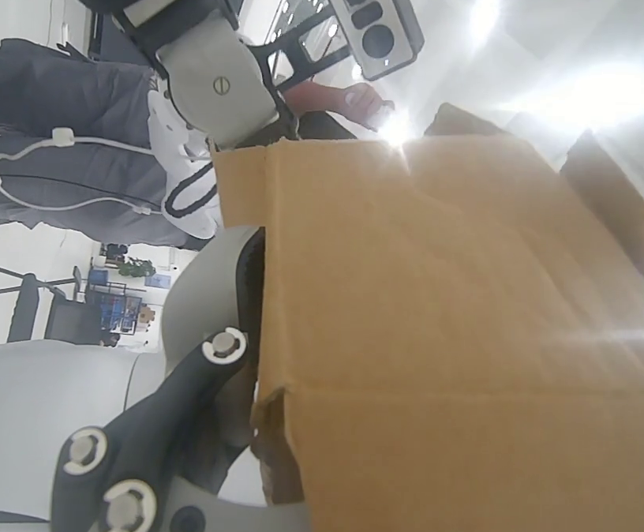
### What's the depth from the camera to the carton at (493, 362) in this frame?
7.0 centimetres

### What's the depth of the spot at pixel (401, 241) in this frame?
9.1 centimetres

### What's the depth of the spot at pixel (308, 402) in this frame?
6.2 centimetres

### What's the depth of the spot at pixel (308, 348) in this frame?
7.0 centimetres

